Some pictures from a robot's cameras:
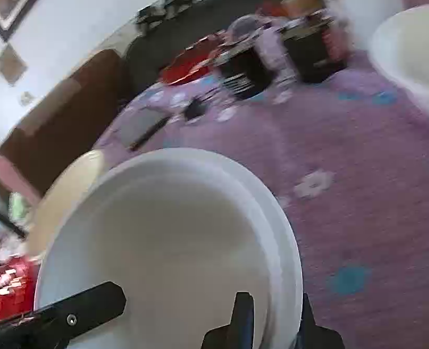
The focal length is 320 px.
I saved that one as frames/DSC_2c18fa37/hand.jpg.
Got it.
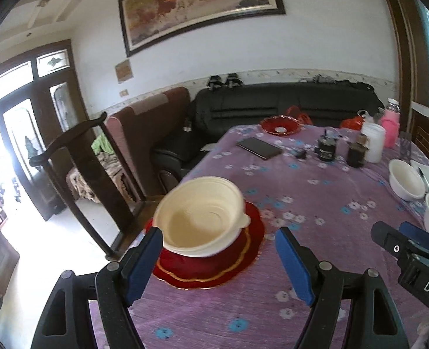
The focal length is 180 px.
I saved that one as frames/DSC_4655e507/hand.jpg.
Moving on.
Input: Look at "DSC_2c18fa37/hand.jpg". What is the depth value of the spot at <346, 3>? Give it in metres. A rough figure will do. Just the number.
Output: 0.28
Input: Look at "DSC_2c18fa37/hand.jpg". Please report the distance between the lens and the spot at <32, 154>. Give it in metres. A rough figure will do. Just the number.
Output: 1.27
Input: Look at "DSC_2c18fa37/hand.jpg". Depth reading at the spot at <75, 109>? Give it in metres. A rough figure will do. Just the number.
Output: 1.50
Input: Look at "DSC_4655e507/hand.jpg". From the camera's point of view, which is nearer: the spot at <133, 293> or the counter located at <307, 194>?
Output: spot at <133, 293>
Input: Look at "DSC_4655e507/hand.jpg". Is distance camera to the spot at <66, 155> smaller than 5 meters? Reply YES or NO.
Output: YES
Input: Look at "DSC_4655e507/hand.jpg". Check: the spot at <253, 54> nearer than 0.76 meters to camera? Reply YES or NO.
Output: NO
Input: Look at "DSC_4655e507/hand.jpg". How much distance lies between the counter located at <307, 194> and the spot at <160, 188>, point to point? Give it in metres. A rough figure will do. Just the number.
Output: 1.40
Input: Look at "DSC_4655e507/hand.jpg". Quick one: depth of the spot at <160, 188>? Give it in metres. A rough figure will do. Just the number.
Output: 1.57
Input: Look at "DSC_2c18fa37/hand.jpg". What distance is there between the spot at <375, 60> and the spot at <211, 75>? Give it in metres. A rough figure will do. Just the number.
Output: 0.37
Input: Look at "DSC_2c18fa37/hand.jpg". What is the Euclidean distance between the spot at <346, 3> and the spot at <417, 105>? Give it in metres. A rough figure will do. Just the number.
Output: 0.16
